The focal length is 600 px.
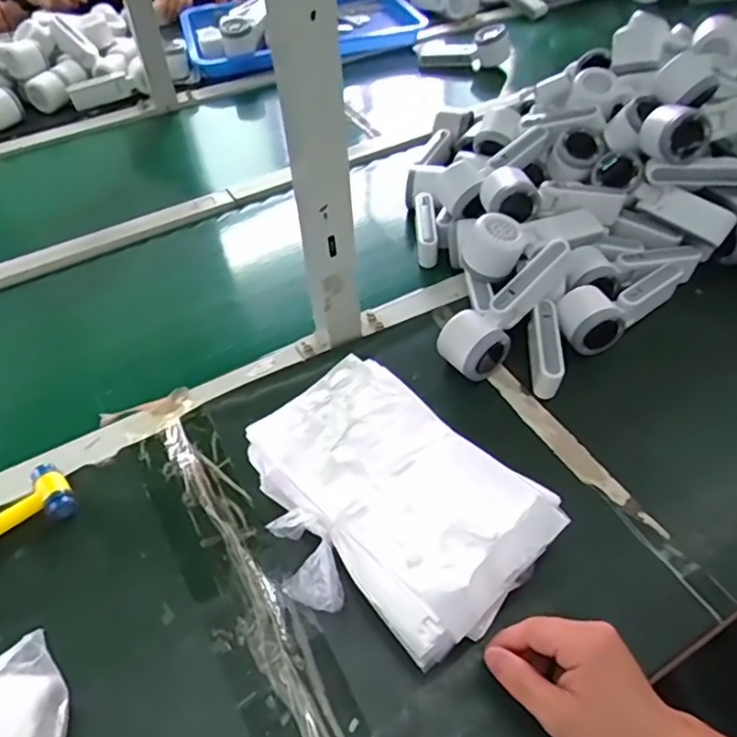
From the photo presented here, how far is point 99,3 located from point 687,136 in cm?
120.6

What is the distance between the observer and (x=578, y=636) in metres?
0.403

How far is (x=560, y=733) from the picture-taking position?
38.3 cm

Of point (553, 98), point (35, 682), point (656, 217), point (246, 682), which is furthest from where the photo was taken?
point (553, 98)

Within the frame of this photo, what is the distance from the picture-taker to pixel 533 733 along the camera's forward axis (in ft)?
1.352

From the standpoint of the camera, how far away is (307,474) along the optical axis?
1.601ft

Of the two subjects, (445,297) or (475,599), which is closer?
(475,599)

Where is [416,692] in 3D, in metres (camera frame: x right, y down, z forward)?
(0.035, 0.238, 0.440)

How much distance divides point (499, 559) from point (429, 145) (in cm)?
64.4

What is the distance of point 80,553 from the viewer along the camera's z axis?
0.519 metres

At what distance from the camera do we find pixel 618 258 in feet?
2.257

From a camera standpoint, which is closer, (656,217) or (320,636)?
(320,636)

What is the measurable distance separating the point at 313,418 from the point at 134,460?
191 mm

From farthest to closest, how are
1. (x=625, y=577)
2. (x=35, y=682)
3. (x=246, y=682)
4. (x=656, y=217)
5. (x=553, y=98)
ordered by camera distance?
(x=553, y=98) → (x=656, y=217) → (x=625, y=577) → (x=246, y=682) → (x=35, y=682)

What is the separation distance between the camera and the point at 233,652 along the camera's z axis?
1.518 feet

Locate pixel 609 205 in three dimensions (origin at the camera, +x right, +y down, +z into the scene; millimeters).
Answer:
(281, -190, 701)

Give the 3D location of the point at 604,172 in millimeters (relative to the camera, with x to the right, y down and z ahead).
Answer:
(287, -238, 729)

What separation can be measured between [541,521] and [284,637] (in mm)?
220

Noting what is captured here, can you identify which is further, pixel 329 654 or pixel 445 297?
pixel 445 297

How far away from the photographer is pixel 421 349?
0.645 metres

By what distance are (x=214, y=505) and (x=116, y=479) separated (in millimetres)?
104

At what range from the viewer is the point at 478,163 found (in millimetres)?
762

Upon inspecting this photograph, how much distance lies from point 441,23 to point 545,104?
51.3 cm
